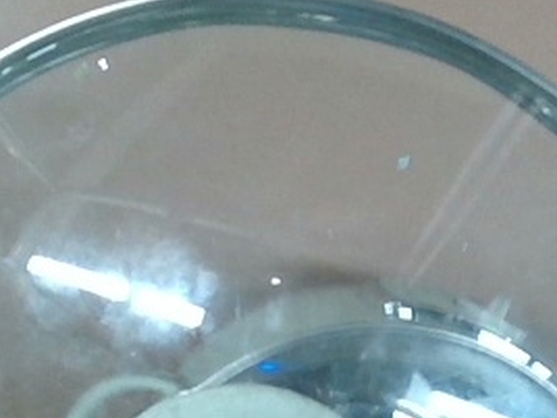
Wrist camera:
Looking at this photo, what's the depth of the spot at 535,344, in millimeters? Answer in a sentence.
Answer:
I'd estimate 385 mm.
What's the camera depth reading for the spot at 188,50, in millimeters? Tell me briefly.
Answer:
366 mm, roughly.
I need to know: is the spot at 204,13 nearer the camera than the spot at 319,331 is? (Y/N)
Answer:
Y
Do you think the spot at 437,371 or the spot at 464,48 is closer to the camera? Tell me briefly.
Answer:
Should be the spot at 464,48.
Depth to the spot at 34,57, please. Report lengths in millimeters. Tell me briefly.
Answer:
Looks like 187 mm.
